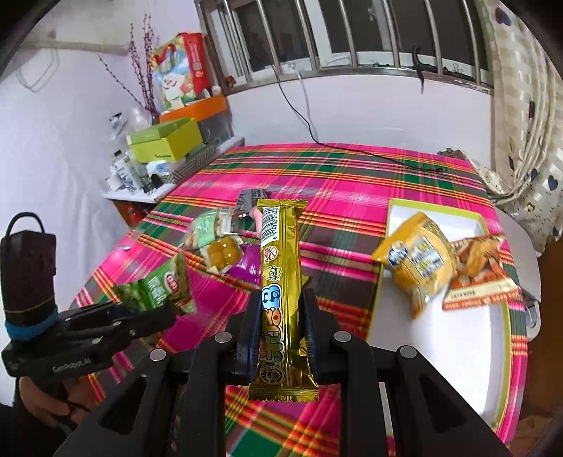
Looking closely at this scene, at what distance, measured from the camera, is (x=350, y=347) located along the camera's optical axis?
0.233 ft

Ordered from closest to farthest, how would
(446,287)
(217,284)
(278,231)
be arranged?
1. (278,231)
2. (446,287)
3. (217,284)

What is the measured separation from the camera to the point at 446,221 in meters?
0.241

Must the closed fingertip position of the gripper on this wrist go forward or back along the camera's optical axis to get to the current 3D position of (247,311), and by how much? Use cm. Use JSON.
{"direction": "back", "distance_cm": 3.4}

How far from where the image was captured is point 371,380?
52mm

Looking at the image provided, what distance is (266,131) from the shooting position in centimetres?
81.9

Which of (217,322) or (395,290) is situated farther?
(217,322)

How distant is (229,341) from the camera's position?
2.98 inches

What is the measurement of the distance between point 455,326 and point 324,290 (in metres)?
0.157

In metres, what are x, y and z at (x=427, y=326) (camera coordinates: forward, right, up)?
(0.168, 0.148, -0.088)

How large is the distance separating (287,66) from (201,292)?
79.5 centimetres

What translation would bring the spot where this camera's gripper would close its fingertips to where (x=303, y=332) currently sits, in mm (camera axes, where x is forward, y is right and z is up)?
(-29, 10, -10)

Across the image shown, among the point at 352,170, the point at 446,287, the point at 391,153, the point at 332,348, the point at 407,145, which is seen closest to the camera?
the point at 332,348

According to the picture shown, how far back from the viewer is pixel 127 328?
11.6 centimetres

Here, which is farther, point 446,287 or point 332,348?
point 446,287

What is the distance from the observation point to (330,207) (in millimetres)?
345

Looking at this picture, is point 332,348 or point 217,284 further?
point 217,284

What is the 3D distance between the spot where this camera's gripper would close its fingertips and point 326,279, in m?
0.130

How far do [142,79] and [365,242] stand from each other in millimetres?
1228

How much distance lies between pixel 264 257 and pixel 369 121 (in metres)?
0.700

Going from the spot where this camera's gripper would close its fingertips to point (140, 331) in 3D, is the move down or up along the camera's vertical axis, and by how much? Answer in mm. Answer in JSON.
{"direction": "down", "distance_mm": 31}

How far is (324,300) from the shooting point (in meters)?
0.228

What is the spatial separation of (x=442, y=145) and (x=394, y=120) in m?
0.183

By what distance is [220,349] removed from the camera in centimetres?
7.1

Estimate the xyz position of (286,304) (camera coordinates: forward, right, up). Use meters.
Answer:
(0.104, 0.003, -0.033)

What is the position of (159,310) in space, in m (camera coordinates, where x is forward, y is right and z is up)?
(0.141, -0.094, -0.055)

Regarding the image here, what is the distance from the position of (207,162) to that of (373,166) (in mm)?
571
